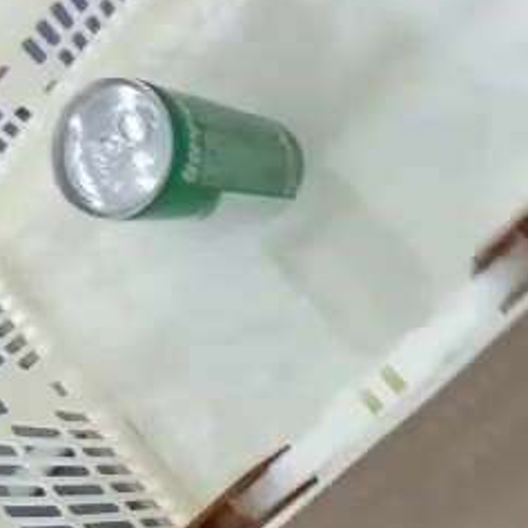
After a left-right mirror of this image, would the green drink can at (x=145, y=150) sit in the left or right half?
right
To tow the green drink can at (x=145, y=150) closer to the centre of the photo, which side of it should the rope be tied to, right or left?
right
